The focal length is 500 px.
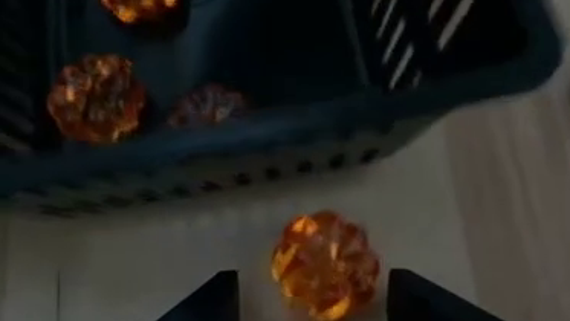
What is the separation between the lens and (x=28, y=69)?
0.14m

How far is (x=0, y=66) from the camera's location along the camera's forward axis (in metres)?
0.13

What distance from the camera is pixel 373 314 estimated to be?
0.362 feet

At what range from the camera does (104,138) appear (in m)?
0.12

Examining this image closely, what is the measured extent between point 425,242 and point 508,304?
22 millimetres

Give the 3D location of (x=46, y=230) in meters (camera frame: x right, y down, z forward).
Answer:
(-0.060, 0.018, 0.122)

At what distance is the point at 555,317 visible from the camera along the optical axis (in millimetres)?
109

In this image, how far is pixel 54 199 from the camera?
8.9 cm

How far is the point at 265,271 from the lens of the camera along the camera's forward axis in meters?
0.12

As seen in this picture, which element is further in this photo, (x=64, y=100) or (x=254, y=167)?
(x=64, y=100)

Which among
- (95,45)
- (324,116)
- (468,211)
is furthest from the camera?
(95,45)

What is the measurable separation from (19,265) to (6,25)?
6.8 cm

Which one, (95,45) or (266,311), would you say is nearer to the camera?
(266,311)

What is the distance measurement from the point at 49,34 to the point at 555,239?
144 millimetres

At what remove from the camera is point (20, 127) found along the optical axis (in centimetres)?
12.7

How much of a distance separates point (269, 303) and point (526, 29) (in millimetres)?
75

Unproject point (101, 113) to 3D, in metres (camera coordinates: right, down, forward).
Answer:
(-0.047, -0.012, 0.126)

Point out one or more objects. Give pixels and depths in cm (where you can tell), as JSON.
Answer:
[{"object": "black mesh basket", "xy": [228, 144]}, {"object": "orange pumpkin trinket", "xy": [324, 262], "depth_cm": 10.4}]
